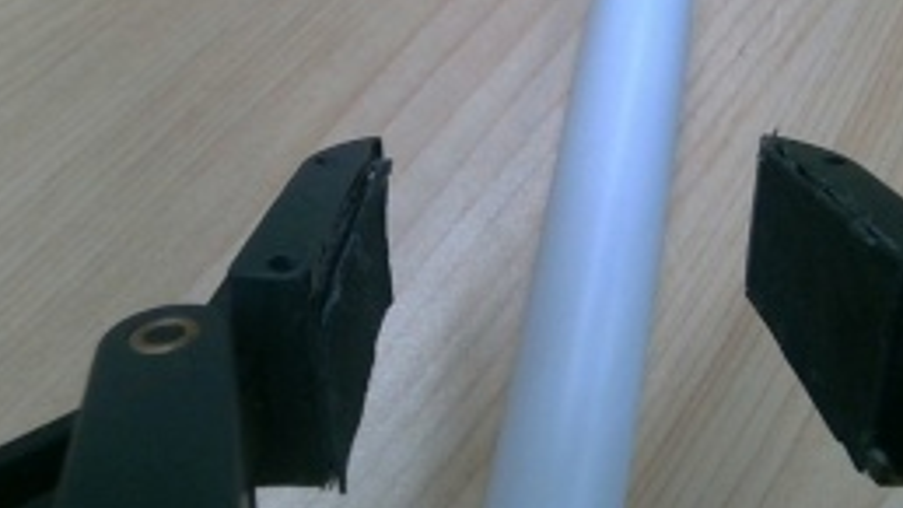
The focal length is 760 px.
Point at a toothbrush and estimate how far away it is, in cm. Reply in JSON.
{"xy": [558, 474], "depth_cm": 13.9}
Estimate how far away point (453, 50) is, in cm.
18.9
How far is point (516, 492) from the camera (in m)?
0.140
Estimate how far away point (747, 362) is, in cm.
16.2
